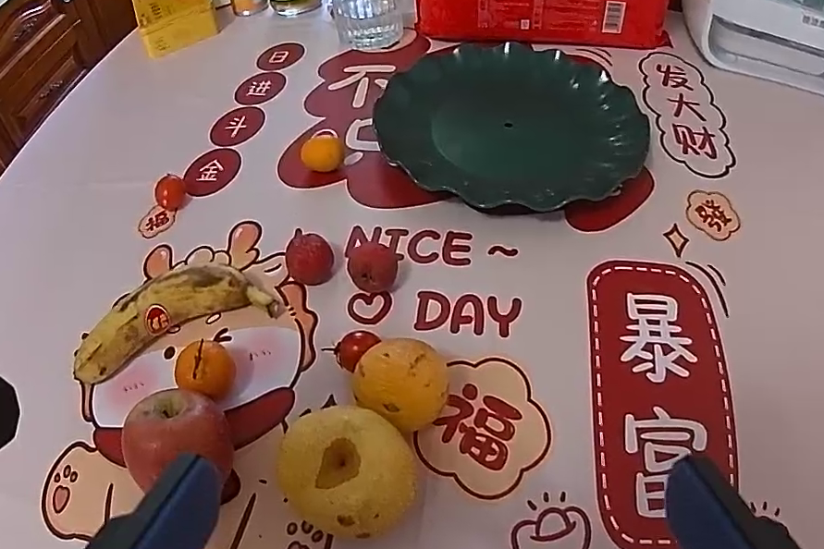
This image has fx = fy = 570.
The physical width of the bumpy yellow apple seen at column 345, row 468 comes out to 7.0 cm.
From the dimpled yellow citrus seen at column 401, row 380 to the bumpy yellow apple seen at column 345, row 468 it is 5.5 cm.
